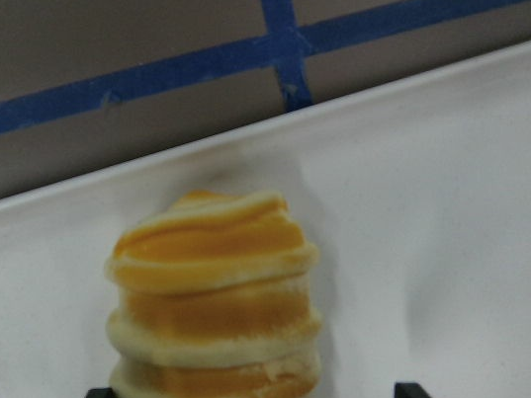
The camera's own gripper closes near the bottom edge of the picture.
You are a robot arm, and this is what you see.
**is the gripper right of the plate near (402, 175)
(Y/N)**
N

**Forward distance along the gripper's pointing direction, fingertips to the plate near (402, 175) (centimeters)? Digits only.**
1.1

